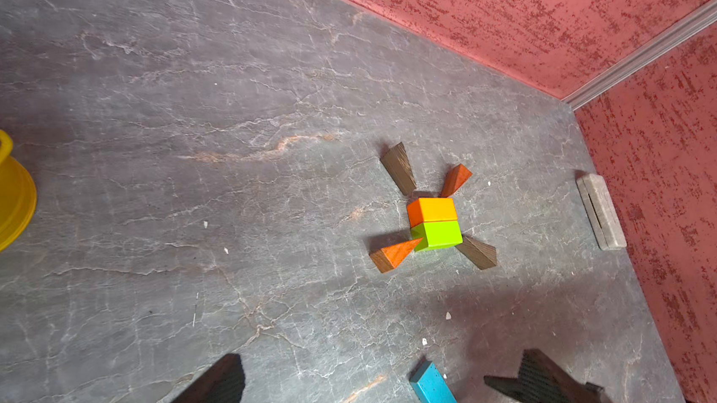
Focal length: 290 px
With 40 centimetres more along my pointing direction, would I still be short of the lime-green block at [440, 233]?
No

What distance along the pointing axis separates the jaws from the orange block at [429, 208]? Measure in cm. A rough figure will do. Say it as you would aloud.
Twenty-six centimetres

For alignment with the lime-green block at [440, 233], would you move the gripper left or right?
Right

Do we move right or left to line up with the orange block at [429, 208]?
Right

